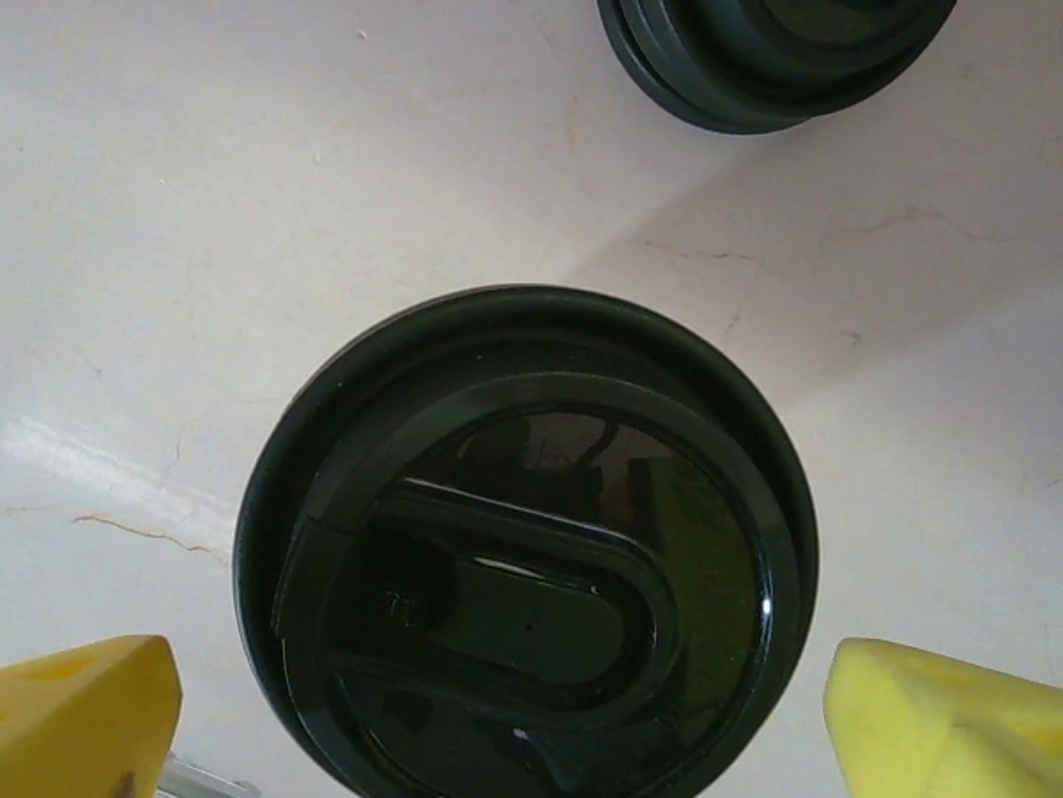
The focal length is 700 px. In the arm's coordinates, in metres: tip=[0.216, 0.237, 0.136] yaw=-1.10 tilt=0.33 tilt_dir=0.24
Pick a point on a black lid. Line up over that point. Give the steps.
Black lid: at (526, 567)
Spot straight below the gripper: (503, 673)
Gap right in the picture ≈ 0.003 m
Gap up in the picture ≈ 0.015 m
Picture right, in the arm's axes = (cos(yaw), sin(yaw)) = (cos(-1.10), sin(-1.10)) = (0.454, -0.891)
Picture up, in the arm's axes = (-sin(yaw), cos(yaw)) = (0.891, 0.454)
Move = gap right × picture right + gap up × picture up = 0.003 × (0.454, -0.891) + 0.015 × (0.891, 0.454) = (0.015, 0.004) m
Target = tip + move = (0.216, 0.237) + (0.015, 0.004) = (0.231, 0.241) m
Length of the move = √(0.015² + 0.004²) = 0.016 m
Lined up before moving (within 0.02 m)? 0.016 < 0.02, so yes
